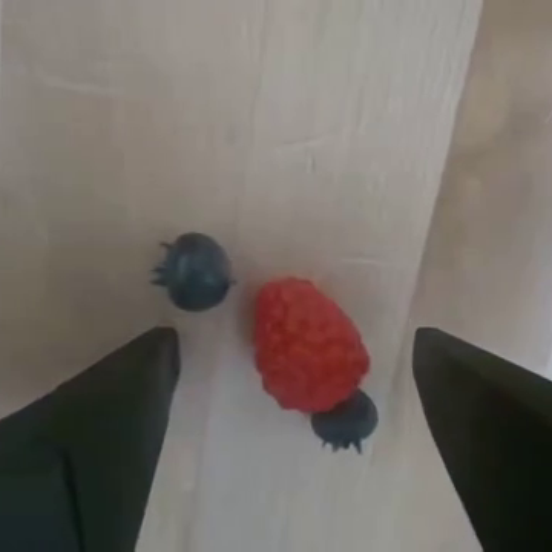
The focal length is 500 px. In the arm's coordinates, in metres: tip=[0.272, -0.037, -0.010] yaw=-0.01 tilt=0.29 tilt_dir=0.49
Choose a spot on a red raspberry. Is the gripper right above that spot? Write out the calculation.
Red raspberry: pixel (310, 353)
Spot straight below the gripper: (286, 362)
Gap right in the image ≈ 0.000 m
Gap up in the image ≈ 0.006 m
Image right, in the arm's axes = (cos(yaw), sin(yaw)) = (cos(-0.01), sin(-0.01)) = (1.000, -0.010)
Image up, in the arm's axes = (-sin(yaw), cos(yaw)) = (0.010, 1.000)
Move = gap right × image right + gap up × image up = 0.000 × (1.000, -0.010) + 0.006 × (0.010, 1.000) = (0.000, 0.006) m
New position = tip + move = (0.272, -0.037) + (0.000, 0.006) = (0.272, -0.031) m
Distance to move = √(0.000² + 0.006²) = 0.006 m
Lined up (within 0.02 m)? 0.006 < 0.02, so yes
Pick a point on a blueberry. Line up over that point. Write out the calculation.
Blueberry: pixel (195, 269)
Spot straight below the gripper: (286, 362)
Gap right in the image ≈ -0.021 m
Gap up in the image ≈ 0.023 m
Image right, in the arm's axes = (cos(yaw), sin(yaw)) = (cos(-0.01), sin(-0.01)) = (1.000, -0.010)
Image up, in the arm's axes = (-sin(yaw), cos(yaw)) = (0.010, 1.000)
Move = gap right × image right + gap up × image up = -0.021 × (1.000, -0.010) + 0.023 × (0.010, 1.000) = (-0.021, 0.023) m
New position = tip + move = (0.272, -0.037) + (-0.021, 0.023) = (0.251, -0.014) m
Distance to move = √((-0.021)² + 0.023²) = 0.031 m
Lined up already (within 0.02 m)? 0.031 ≥ 0.02, so no
